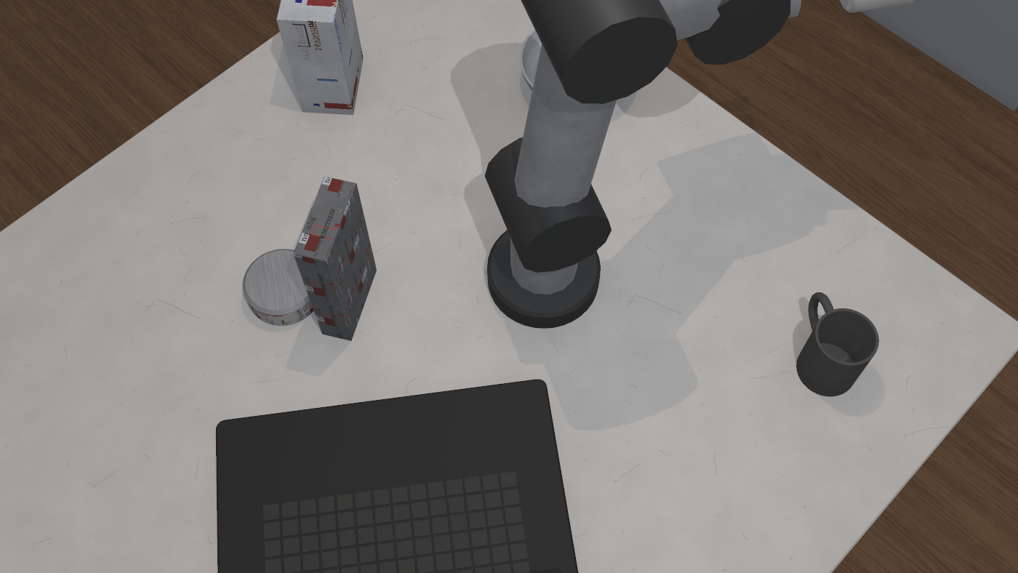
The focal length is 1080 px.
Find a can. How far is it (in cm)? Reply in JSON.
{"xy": [276, 289], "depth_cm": 120.8}
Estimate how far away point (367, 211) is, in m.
1.30
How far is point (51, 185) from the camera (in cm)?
241.5
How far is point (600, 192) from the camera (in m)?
1.31
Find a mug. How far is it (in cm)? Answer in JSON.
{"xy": [840, 342], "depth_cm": 119.7}
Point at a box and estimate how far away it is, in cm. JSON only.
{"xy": [322, 53], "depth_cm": 126.1}
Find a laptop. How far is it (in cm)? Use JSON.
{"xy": [396, 486], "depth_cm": 112.5}
